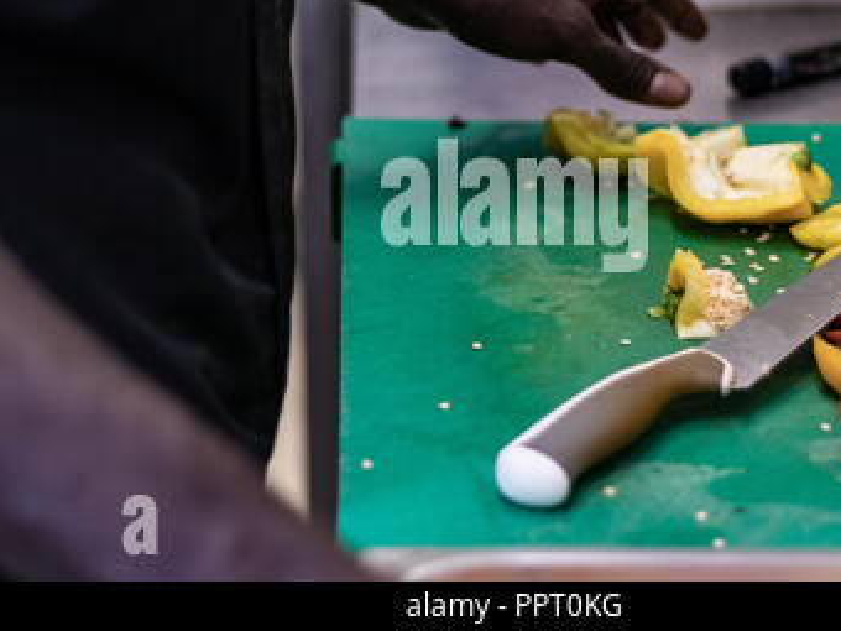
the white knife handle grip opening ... 3.1cm
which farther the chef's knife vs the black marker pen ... the black marker pen
